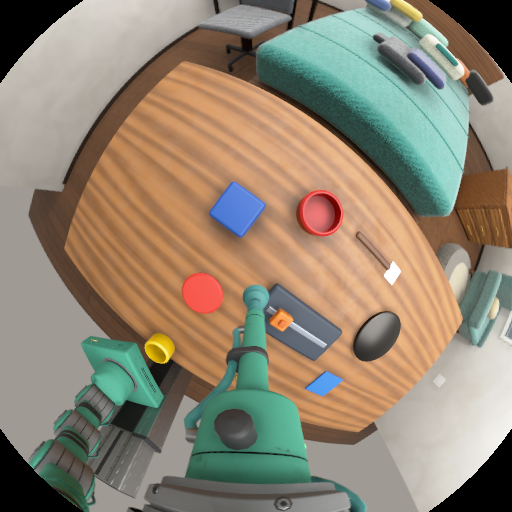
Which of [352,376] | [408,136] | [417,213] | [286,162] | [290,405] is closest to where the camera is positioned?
[290,405]

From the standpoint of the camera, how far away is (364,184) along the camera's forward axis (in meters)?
0.39

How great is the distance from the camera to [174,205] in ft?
1.34

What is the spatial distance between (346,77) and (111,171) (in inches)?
40.53

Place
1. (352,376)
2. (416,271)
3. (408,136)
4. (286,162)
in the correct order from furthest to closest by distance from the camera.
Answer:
(408,136) > (352,376) > (416,271) > (286,162)

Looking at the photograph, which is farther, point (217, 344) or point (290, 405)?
point (217, 344)

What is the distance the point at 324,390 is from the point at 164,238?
2.205 ft

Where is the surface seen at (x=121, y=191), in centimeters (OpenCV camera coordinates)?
(-37.4, -18.0, 40.2)

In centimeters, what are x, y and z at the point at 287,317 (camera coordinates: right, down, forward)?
(7.0, 13.6, 39.2)

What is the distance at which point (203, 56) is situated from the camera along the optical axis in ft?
3.11

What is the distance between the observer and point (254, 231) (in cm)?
41.5

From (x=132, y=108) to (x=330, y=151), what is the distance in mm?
1803

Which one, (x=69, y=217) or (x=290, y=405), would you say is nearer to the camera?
(x=290, y=405)

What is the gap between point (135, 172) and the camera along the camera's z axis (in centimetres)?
39.4

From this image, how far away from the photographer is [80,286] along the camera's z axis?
4.195ft

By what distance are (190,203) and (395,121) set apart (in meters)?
0.95

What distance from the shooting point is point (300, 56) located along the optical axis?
48.8 cm

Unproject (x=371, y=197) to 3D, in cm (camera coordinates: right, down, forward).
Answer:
(29.7, -15.0, 39.8)

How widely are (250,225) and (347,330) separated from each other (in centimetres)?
38.9

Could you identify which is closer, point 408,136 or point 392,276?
point 392,276

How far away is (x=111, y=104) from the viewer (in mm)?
997

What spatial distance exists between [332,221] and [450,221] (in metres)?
1.99

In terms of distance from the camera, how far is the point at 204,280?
0.42 meters
